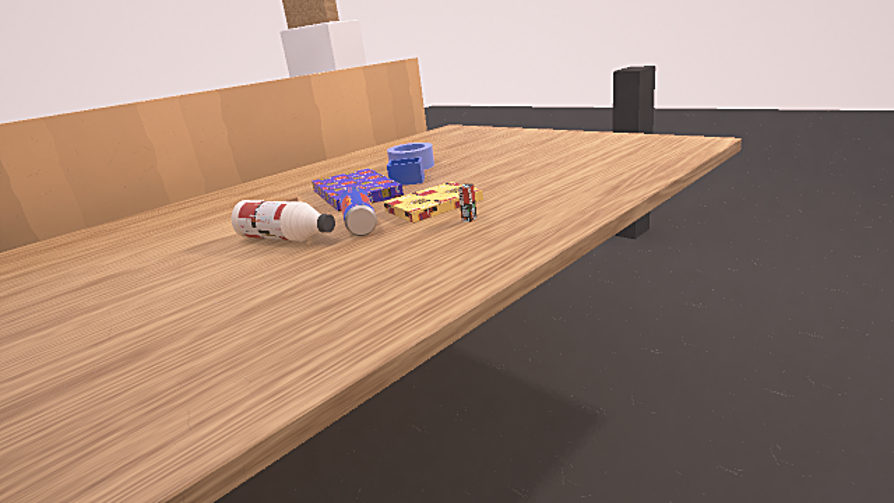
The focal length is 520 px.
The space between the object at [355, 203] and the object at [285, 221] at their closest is 1.5 cm.
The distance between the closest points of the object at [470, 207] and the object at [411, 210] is 5.2 cm.
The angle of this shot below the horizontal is 23°.
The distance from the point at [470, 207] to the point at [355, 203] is 18.8 cm.
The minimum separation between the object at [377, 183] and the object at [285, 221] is 10.4 cm.
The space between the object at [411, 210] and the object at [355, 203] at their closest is 2.6 cm.
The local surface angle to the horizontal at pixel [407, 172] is 90°.
